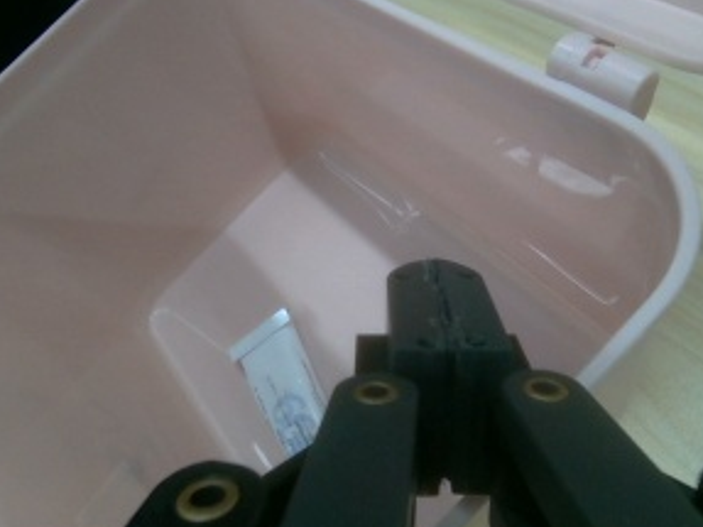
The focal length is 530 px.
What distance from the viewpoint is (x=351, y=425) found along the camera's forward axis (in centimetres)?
6.4

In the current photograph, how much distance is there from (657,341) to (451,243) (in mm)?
92

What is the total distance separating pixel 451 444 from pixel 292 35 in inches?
7.91

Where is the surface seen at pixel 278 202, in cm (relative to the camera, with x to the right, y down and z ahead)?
(-4.0, -3.3, 29.4)

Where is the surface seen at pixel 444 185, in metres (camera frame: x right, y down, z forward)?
(0.040, -0.034, 0.227)

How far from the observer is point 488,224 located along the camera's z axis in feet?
0.732

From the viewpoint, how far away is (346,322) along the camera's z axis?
245mm

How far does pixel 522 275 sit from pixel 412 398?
163 mm

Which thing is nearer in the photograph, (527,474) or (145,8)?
(527,474)

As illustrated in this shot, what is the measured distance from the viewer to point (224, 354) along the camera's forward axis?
26.6 cm

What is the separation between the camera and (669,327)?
19.1cm

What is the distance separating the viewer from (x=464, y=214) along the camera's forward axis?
234 mm

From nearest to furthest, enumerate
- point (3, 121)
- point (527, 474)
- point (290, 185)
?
point (527, 474) < point (3, 121) < point (290, 185)

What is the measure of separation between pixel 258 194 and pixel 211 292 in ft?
0.198

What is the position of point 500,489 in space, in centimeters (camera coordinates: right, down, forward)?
(2.1, 3.2, 7.3)

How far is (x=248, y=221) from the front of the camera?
0.972 ft

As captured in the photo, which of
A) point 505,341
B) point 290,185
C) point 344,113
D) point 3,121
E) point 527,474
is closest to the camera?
point 527,474

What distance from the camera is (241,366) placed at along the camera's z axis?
0.848 feet

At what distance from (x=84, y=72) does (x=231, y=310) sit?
0.408 ft

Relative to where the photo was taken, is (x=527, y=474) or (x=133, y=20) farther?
(x=133, y=20)

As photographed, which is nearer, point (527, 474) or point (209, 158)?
point (527, 474)

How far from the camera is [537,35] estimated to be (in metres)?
0.271
